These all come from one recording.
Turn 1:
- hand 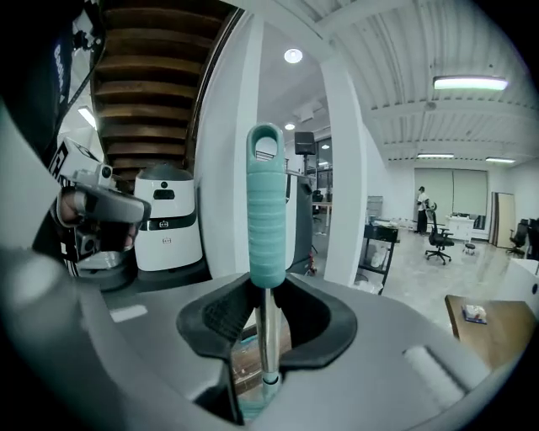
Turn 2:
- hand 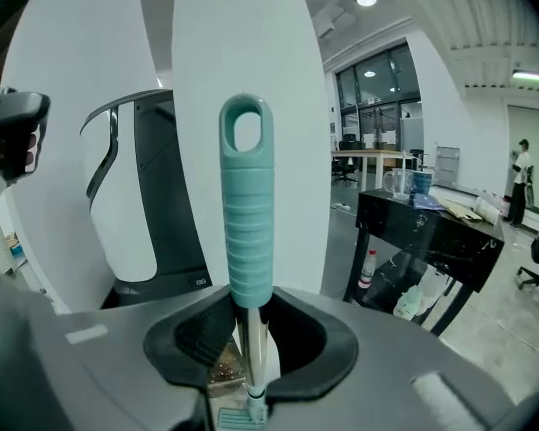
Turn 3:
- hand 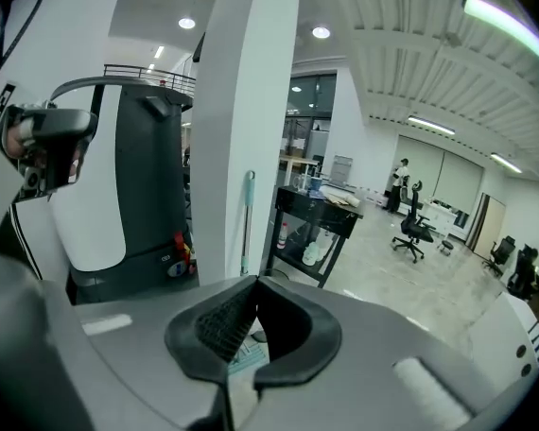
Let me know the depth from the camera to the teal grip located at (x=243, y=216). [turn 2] 0.08 m
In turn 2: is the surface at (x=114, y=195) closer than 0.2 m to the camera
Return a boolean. False
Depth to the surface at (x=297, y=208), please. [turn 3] 0.85 m
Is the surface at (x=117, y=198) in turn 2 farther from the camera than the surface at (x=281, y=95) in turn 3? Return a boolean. True
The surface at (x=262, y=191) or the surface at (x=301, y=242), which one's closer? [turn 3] The surface at (x=262, y=191)
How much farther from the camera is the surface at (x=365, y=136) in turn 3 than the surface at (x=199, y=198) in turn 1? 2.69 m
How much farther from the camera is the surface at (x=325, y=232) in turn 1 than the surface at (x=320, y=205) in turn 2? 2.83 m
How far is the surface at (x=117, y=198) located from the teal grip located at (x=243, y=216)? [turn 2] 0.67 m
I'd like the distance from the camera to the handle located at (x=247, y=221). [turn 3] 0.42 m
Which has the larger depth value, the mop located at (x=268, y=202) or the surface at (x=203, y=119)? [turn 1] The surface at (x=203, y=119)
